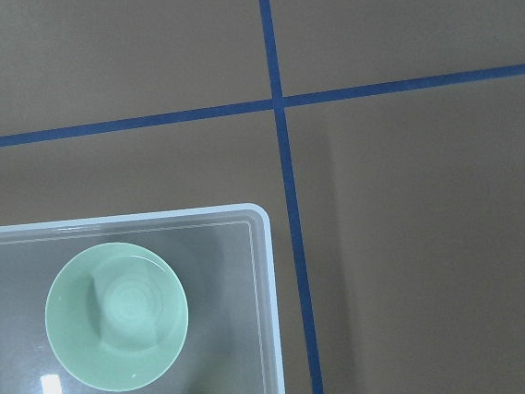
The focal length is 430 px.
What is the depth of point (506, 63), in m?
0.391
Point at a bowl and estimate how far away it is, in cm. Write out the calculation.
Location: (116, 302)
Edges: (45, 316), (187, 316)
Size in the image = 187 - 45 = 142 px
Physical size ≈ 12.1 cm
Depth = focal length * physical size / size in the image = 430 * 12.1 / 142 = 36.6 cm
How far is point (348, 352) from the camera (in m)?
0.382
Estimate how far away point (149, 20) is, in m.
0.412
